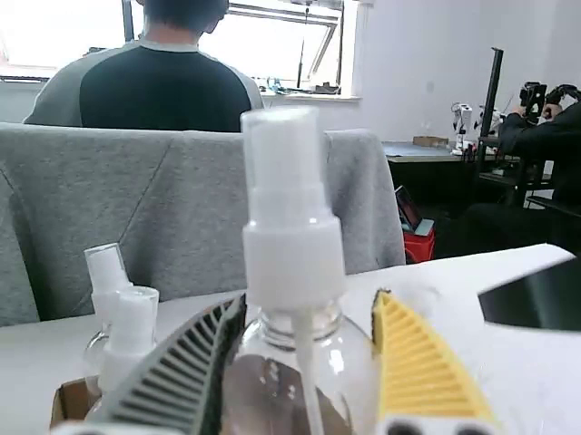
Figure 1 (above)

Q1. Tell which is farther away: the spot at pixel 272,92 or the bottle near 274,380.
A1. The spot at pixel 272,92.

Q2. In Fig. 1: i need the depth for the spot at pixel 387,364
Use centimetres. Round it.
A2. 9 centimeters.

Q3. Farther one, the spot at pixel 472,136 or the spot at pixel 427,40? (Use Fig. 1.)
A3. The spot at pixel 427,40.

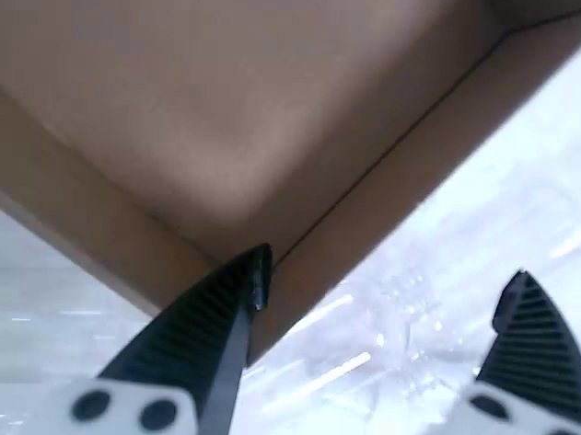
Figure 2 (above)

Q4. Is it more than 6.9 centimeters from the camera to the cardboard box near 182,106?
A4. Yes.

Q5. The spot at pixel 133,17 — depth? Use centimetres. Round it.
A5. 15 centimeters.

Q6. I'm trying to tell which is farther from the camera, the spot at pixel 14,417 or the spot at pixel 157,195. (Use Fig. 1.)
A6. The spot at pixel 157,195.

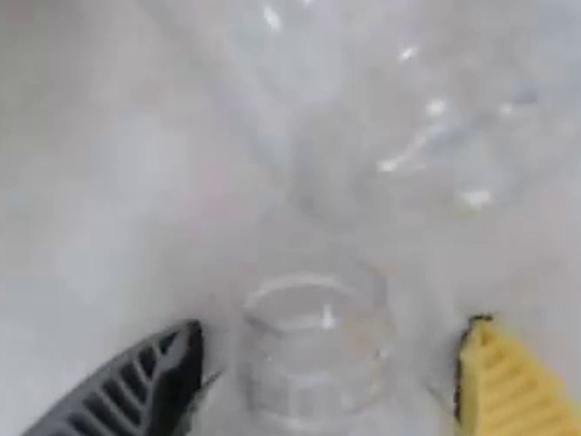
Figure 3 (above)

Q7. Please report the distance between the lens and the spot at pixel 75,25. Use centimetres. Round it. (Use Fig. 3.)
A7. 11 centimeters.

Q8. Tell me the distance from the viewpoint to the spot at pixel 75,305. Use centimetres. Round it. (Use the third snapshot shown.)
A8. 12 centimeters.

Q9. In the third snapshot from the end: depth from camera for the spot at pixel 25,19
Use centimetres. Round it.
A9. 189 centimeters.

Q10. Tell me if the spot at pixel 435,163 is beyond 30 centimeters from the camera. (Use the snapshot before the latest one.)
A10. No.

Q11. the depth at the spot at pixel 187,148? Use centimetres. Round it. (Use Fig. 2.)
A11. 16 centimeters.

